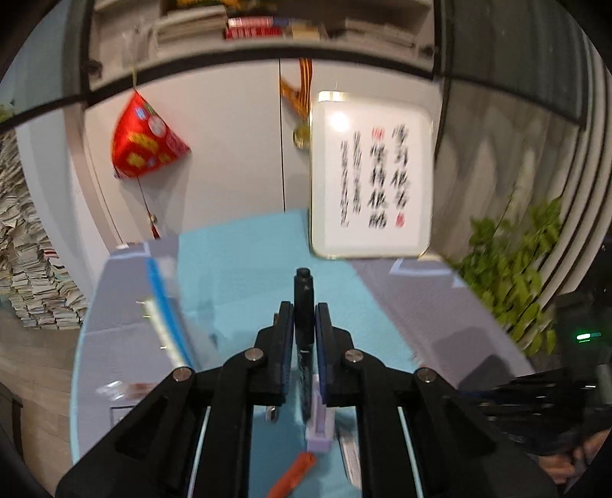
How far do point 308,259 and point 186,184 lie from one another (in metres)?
0.404

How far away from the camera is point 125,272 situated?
310 millimetres

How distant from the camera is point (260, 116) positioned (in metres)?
0.487

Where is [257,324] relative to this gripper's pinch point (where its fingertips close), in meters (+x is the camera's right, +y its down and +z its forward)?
(-0.057, 0.051, 0.128)

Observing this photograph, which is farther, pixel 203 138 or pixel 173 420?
pixel 203 138

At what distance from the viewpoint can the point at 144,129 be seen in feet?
1.080

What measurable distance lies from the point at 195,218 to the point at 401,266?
1.758 ft

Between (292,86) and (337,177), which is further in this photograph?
(292,86)

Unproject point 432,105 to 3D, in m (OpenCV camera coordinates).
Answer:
(0.407, -0.470, 0.576)

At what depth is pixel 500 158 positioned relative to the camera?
50.0 centimetres

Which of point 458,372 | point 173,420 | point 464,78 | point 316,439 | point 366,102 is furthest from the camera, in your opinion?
point 464,78

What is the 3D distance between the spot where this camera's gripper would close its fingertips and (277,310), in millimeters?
153

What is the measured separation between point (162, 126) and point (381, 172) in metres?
0.436

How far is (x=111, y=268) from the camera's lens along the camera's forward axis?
1.037 ft

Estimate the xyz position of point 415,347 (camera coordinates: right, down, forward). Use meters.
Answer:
(0.124, 0.111, 0.232)

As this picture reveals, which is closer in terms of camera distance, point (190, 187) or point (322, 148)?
point (322, 148)

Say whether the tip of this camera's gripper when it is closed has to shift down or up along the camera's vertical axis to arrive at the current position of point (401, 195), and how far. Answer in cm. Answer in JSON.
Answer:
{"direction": "up", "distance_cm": 11.5}

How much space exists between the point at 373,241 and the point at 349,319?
13.0 centimetres

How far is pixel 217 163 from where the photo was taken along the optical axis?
1.723 feet

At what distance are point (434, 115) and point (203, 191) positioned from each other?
0.753m

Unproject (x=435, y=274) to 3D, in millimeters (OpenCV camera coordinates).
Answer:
(195, 37, 321)

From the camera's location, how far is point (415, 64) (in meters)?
0.498

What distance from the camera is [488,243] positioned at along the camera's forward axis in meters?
0.438

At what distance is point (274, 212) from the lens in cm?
66.6

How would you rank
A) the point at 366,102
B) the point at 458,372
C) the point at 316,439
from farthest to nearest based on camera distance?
the point at 366,102, the point at 458,372, the point at 316,439

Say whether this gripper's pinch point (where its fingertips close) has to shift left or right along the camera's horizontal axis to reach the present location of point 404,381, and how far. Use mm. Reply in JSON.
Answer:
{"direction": "right", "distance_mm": 34}

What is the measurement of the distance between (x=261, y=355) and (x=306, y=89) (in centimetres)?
57.8
